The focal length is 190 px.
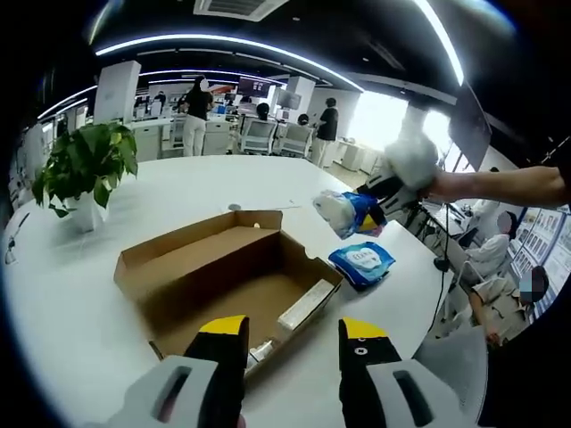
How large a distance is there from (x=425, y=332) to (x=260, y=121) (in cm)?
271.6

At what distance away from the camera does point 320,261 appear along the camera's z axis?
322 millimetres

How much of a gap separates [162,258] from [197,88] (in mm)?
2574

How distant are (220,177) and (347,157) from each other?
159.10 inches

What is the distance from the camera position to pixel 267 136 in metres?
2.515

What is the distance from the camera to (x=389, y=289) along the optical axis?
1.399 ft

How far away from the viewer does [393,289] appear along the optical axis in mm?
429

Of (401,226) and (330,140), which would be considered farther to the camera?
(330,140)

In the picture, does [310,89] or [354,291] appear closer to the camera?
[354,291]

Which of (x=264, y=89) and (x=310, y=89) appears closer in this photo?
(x=264, y=89)

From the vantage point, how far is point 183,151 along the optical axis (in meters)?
2.216

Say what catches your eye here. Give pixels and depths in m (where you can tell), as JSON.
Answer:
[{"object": "potted plant", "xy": [86, 170]}, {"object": "brown cardboard shoe box", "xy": [228, 267], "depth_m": 0.295}]

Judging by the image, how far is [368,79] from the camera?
3261mm

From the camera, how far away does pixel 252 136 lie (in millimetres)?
2424

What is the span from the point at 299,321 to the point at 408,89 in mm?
5030

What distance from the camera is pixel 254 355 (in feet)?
0.701

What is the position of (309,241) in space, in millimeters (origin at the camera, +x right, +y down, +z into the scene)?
(42, 29, 511)

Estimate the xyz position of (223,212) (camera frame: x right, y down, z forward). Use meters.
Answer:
(-0.204, -0.051, 0.517)
